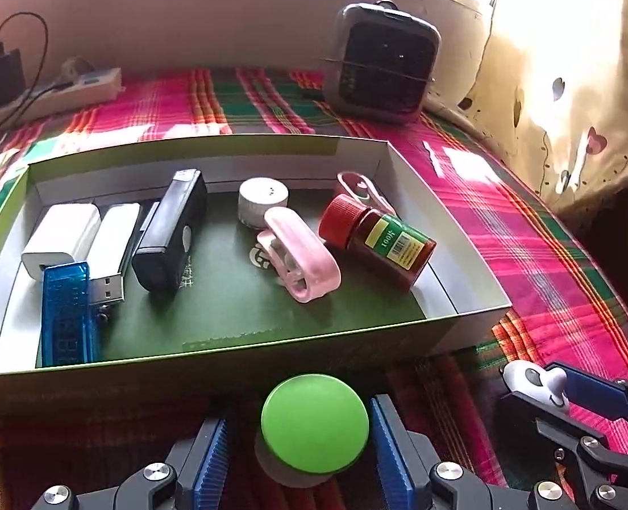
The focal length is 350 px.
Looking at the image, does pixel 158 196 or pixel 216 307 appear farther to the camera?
pixel 158 196

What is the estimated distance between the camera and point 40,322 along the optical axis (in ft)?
0.408

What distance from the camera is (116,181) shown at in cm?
19.1

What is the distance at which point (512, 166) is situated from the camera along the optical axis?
19.82 inches

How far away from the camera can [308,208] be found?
0.715ft

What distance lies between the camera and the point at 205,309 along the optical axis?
0.150 m

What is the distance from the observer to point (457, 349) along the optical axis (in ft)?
0.524

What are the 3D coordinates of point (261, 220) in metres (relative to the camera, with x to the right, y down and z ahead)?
(-0.029, -0.019, 0.190)

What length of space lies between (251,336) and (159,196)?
115mm

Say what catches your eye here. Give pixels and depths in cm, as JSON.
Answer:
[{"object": "shallow green cardboard box", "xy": [198, 366], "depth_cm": 10.1}, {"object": "red-capped spice bottle", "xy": [377, 241], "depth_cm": 16.7}, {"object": "round green-lidded white jar", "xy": [315, 431], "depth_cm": 9.3}]

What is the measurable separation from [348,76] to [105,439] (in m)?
0.372

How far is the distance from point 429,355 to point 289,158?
14.8 cm

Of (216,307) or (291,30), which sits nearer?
(216,307)

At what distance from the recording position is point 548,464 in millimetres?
123

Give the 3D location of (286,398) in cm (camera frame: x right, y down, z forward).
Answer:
(-0.8, 4.3, 9.9)

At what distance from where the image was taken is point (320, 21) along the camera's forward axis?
0.448 m

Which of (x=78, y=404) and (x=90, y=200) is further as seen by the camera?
(x=90, y=200)

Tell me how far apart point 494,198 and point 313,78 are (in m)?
0.314
